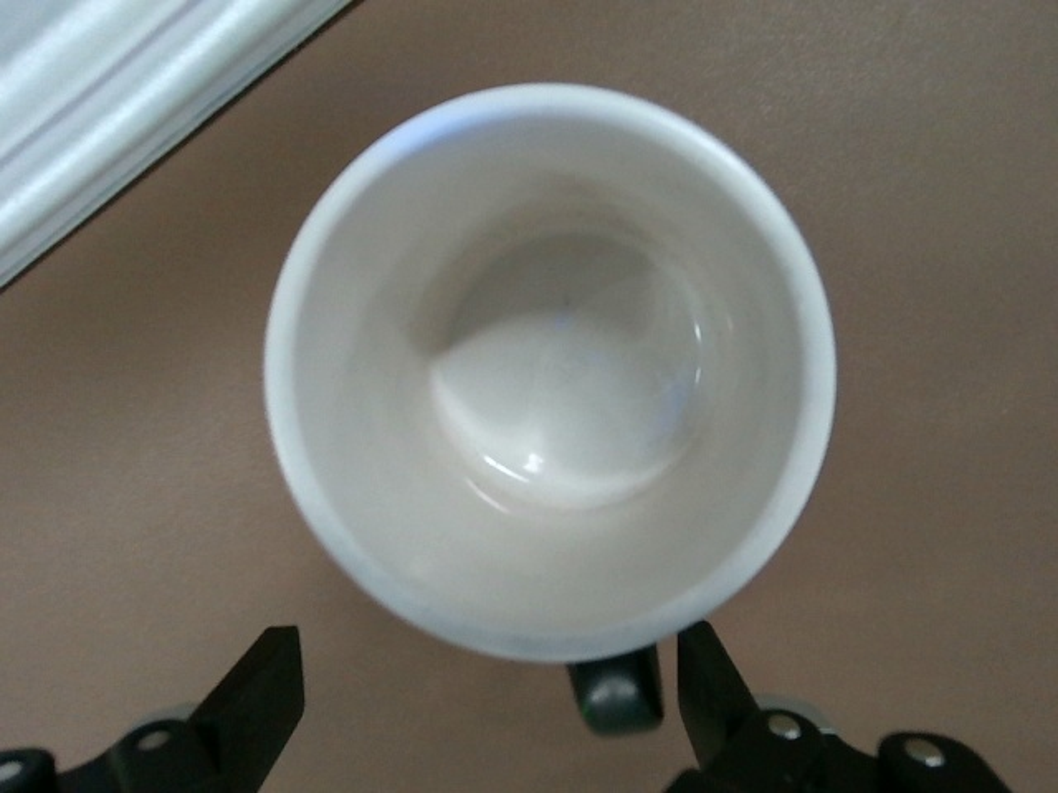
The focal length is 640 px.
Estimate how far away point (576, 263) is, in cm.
19.2
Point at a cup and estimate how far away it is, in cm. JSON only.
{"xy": [549, 346], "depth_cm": 19.5}
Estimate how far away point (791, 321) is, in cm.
11.4
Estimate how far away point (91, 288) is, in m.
0.21
